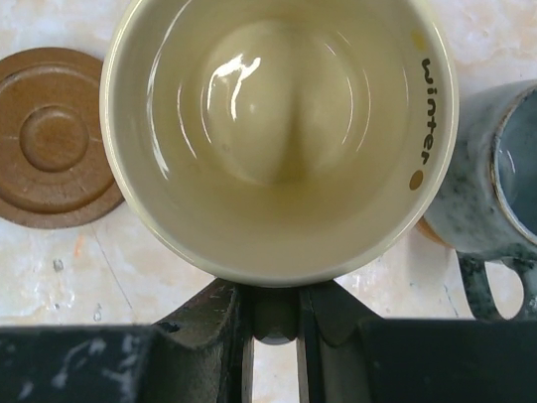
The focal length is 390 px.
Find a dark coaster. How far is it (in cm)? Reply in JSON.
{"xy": [41, 170], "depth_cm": 23.1}
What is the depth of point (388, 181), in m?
0.11
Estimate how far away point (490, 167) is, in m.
0.17
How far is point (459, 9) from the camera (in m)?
0.27
